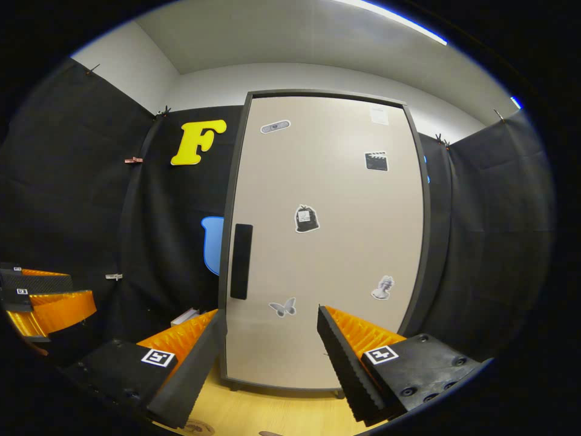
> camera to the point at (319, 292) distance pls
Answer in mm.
304
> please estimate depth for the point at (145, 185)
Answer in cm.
84.7
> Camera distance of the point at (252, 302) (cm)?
30.8
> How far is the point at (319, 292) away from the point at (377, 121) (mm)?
373
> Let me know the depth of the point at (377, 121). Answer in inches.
12.0
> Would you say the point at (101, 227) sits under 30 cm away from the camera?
No
